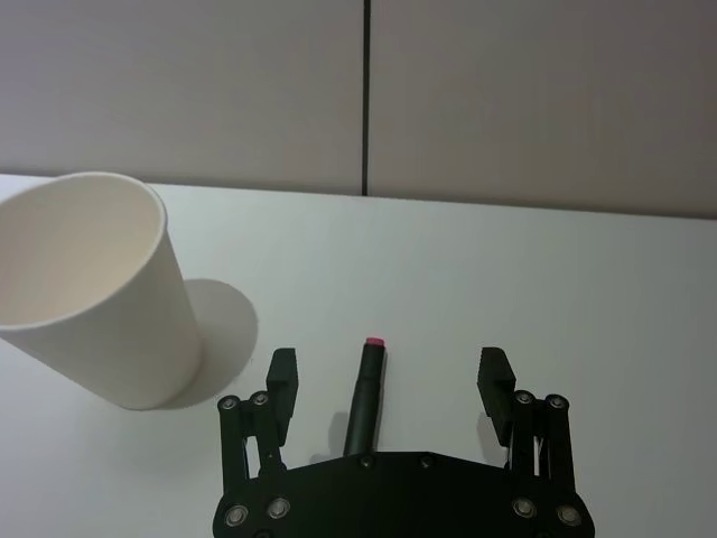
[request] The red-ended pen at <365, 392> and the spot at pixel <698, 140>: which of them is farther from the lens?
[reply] the spot at pixel <698, 140>
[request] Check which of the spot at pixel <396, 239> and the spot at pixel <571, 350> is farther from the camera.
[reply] the spot at pixel <396, 239>
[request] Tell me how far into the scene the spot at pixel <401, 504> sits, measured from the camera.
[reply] about 104 millimetres
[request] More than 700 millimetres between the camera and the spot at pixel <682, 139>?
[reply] no
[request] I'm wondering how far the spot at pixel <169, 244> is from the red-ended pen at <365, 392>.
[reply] about 128 millimetres
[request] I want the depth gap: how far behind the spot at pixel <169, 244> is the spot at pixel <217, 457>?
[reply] about 40 millimetres
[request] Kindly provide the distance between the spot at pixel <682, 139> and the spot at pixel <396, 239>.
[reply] about 209 millimetres
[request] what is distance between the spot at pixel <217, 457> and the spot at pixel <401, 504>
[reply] about 163 millimetres
